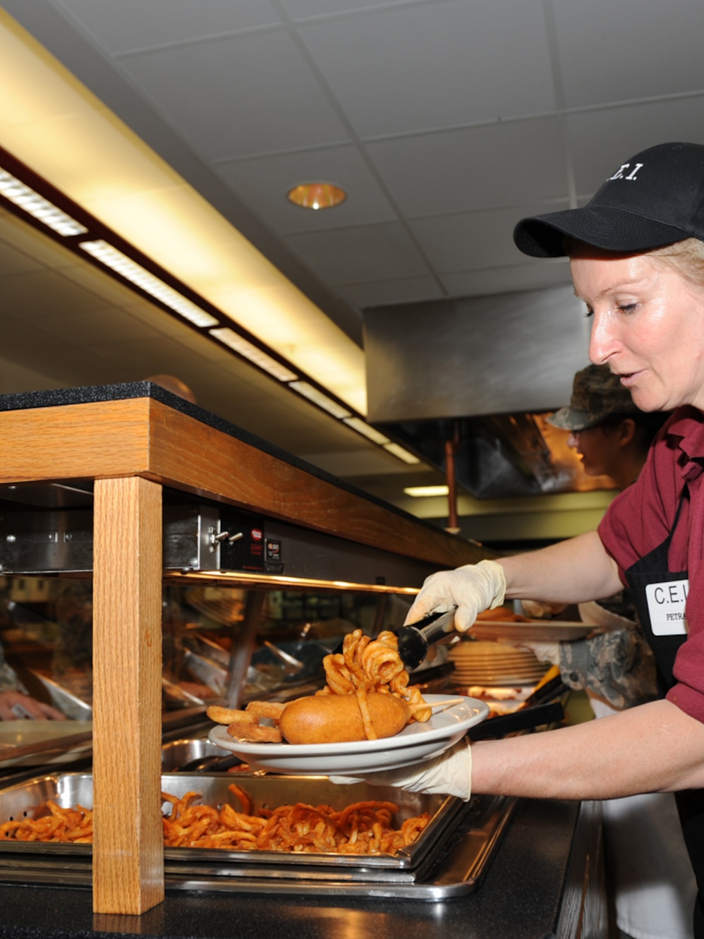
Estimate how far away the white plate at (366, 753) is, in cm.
88.1
